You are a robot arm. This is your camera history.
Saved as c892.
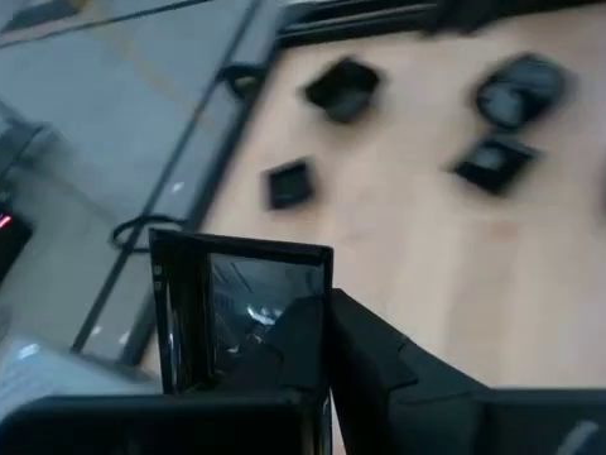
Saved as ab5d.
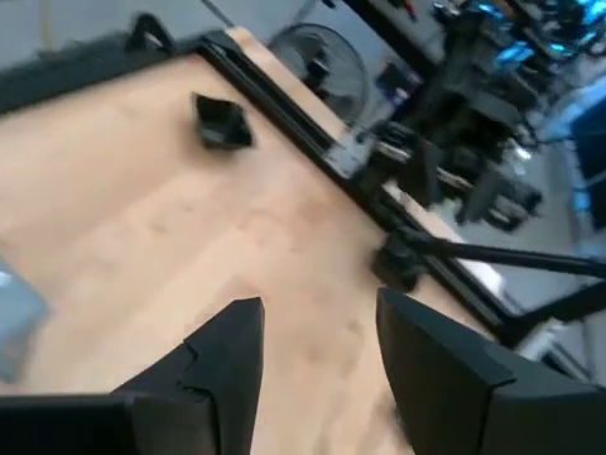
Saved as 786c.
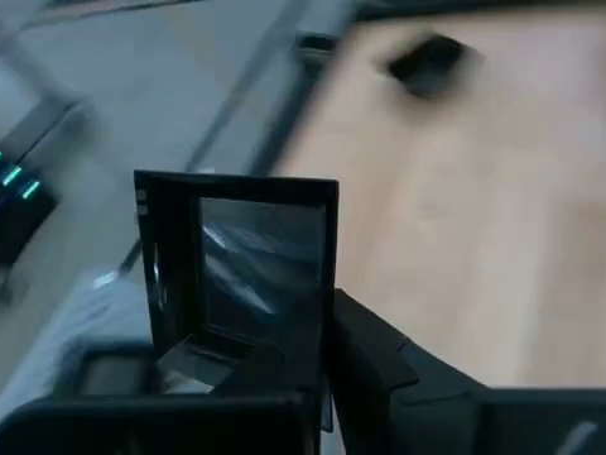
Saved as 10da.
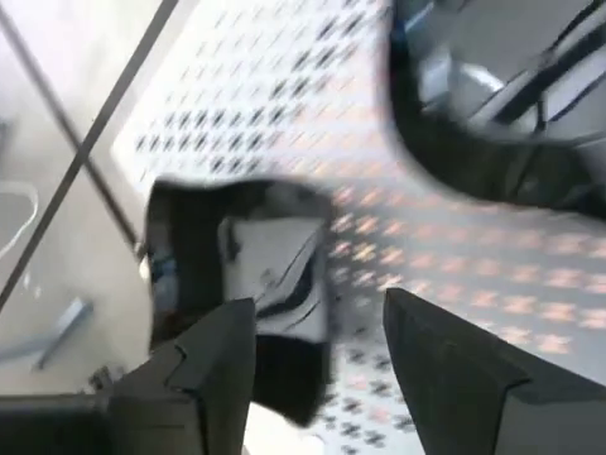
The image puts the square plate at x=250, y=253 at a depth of 190 millimetres.
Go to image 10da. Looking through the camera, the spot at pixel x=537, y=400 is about 54 millimetres away.
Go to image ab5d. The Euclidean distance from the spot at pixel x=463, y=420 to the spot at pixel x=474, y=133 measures 456 millimetres.
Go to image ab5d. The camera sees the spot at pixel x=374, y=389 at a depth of 519 millimetres.
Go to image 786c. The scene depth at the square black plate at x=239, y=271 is 124 millimetres.
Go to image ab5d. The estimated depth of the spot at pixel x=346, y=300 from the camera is 577 millimetres.
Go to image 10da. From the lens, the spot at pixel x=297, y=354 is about 184 millimetres away.
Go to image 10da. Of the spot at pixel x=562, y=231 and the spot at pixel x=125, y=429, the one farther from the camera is the spot at pixel x=562, y=231.
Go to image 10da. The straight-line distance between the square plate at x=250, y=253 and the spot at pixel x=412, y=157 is 86 millimetres.
